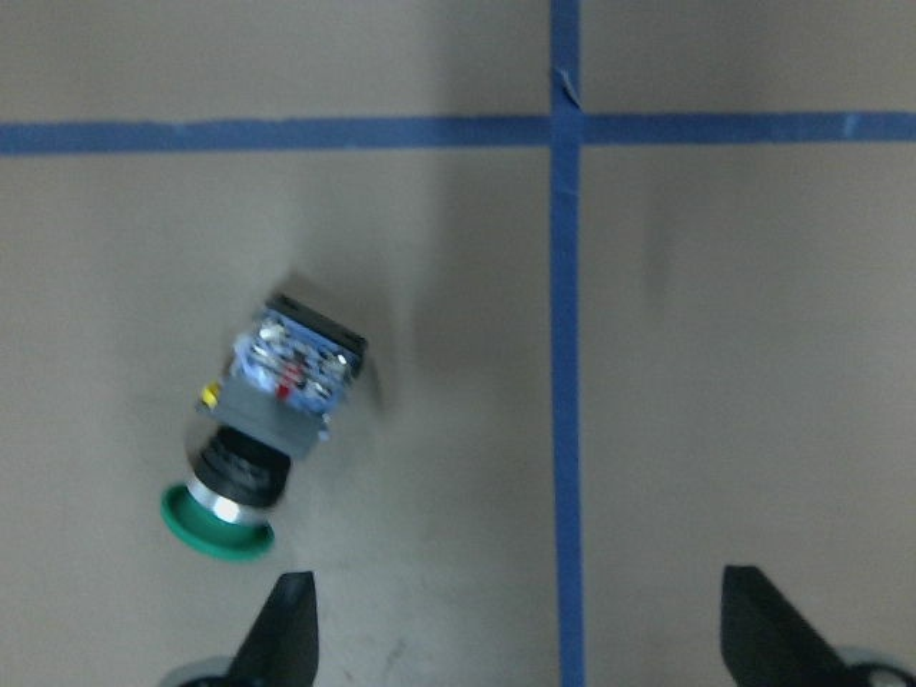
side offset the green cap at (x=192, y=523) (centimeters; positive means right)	-9.8
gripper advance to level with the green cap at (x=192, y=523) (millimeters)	48
